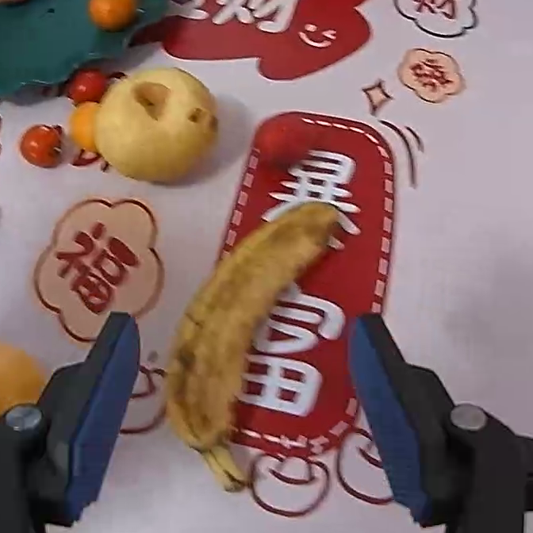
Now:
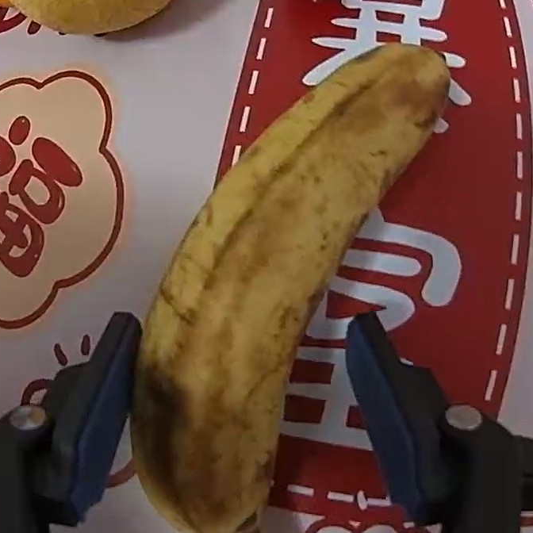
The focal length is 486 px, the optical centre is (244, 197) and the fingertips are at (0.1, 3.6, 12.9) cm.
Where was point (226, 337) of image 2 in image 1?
[216, 334]
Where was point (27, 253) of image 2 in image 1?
[103, 301]
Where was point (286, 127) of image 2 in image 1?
[251, 241]
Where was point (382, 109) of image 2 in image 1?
[297, 236]
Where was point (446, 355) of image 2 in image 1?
[336, 367]
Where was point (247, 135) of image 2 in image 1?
[231, 244]
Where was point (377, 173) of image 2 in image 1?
[293, 266]
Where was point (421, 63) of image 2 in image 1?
[322, 213]
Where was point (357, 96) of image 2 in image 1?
[285, 229]
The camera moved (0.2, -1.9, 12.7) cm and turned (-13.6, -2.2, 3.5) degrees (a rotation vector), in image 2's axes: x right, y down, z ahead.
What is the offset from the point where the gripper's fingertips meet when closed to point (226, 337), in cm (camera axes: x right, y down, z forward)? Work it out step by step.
In image 1: (216, 334)
Lens distortion: small
With the camera's turn undone = (216, 334) rotated by (13.6, 2.2, -3.5) degrees = (240, 216)
Parallax in y = 216 - 337 = -121 px
Pixels from centre = 216 - 197 = 19 px
Depth = (focal length · move down - pixels from centre · move ahead) / parallax = (486 · (-1.9) - 19 · 12.7) / (-121) = (-923.4 - 241.3) / (-121) = -1164.7 / (-121) = 9.6 cm
Right of the camera = (x - centre x) · depth / focal length = (226 - 244) · 9.6 / 486 = -0.4 cm
Down from the camera = (y - centre y) · depth / focal length = (337 - 197) · 9.6 / 486 = 2.8 cm
From the fingertips = (right, down, depth) - fingertips = (-0.4, 2.8, 9.6) - (0.1, 3.6, 12.9) = (-0.5, -0.8, -3.3) cm
Is that point where the fingertips would close? maybe
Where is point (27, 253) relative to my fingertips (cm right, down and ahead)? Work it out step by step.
In image 1: (103, 301)
Lens distortion: significant, but it mostly cancels in the depth
With the camera's turn undone = (103, 301) rotated by (13.6, 2.2, -3.5) degrees = (129, 191)
Parallax in x = 129 - 27 = 102 px
Pixels from centre = 129 - 244 = -115 px
Depth = (focal length · move right - pixels from centre · move ahead) / parallax = (486 · 0.2 - (-115) · 12.7) / 102 = (97.2 - (-1460.5)) / 102 = 1557.7 / 102 = 15.3 cm
Right of the camera ≈ -7.4 cm
Down from the camera ≈ 1.9 cm
From the fingertips = (right, down, depth) - fingertips = (-7.4, 1.9, 15.3) - (0.1, 3.6, 12.9) = (-7.5, -1.7, 2.4) cm
Is that point where the fingertips would close? no
